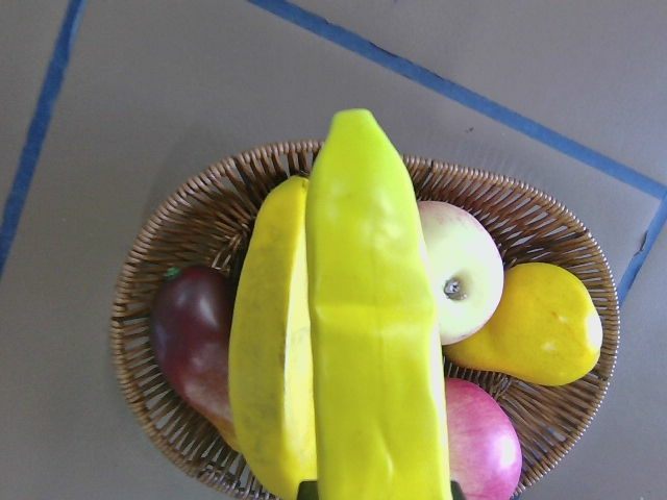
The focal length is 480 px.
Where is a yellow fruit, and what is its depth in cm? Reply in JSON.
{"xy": [540, 338], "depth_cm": 26.5}
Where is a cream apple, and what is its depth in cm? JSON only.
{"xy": [464, 260], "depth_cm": 25.0}
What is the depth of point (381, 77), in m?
0.301
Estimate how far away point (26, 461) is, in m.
0.325
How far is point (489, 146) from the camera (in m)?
0.318
